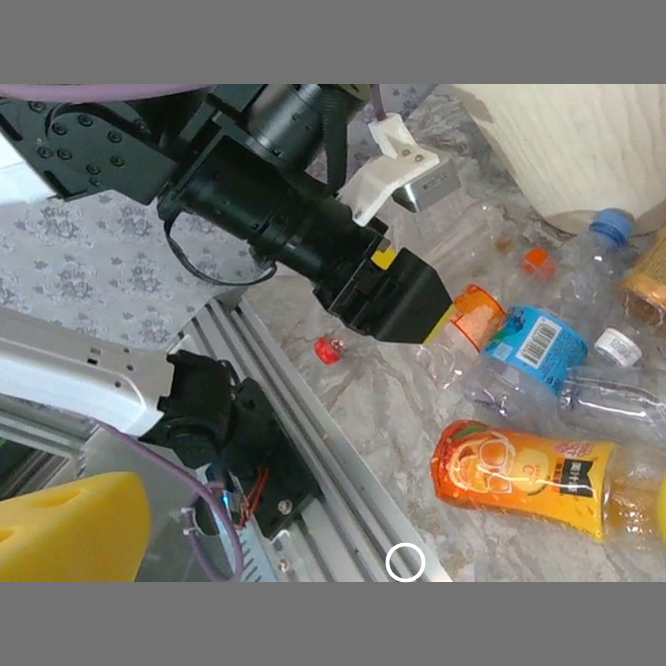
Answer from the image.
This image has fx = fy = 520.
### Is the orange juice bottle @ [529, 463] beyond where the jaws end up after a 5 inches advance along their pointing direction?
Yes.

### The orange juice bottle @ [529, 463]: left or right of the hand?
right

